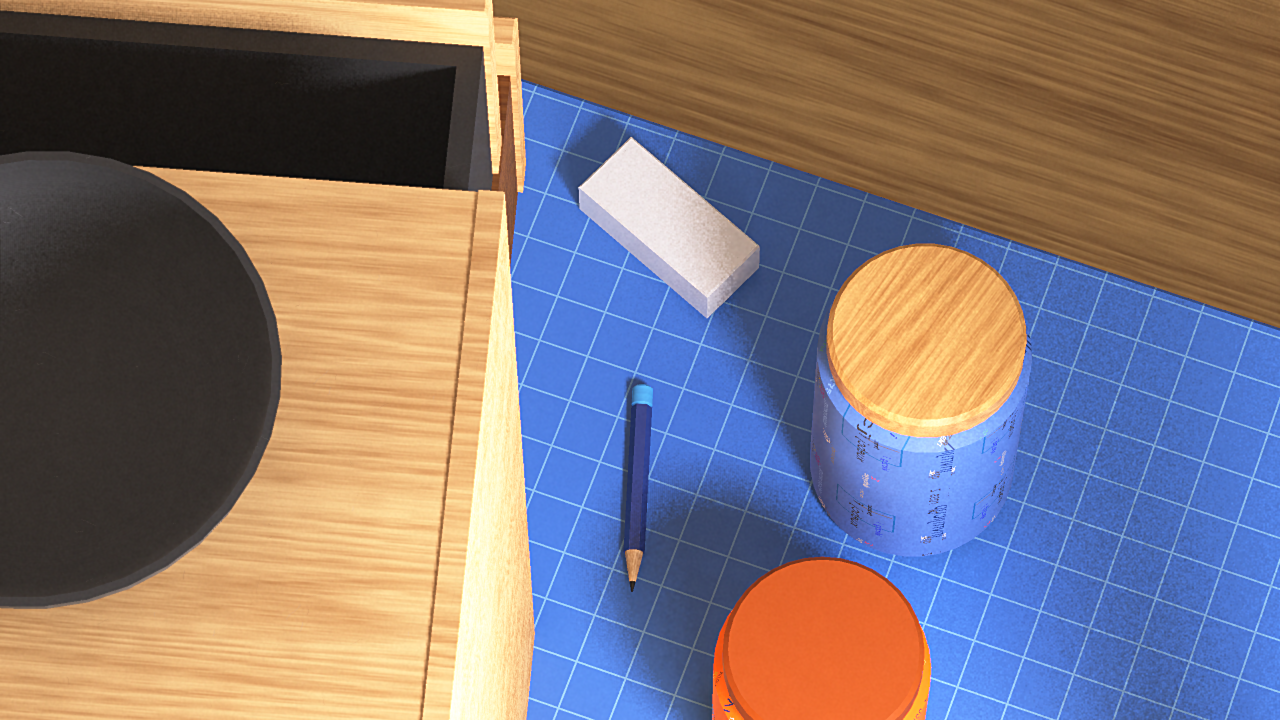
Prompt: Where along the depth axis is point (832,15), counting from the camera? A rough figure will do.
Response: 3.0m

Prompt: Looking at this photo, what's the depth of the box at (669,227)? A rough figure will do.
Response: 2.1m

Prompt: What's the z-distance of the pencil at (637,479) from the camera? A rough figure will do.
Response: 2.0m

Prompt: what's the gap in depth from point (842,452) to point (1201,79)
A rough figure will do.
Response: 1.0m

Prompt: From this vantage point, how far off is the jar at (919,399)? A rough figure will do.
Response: 1.9m

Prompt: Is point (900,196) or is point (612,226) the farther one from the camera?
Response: Point (900,196)

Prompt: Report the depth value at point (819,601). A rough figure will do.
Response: 1.9m

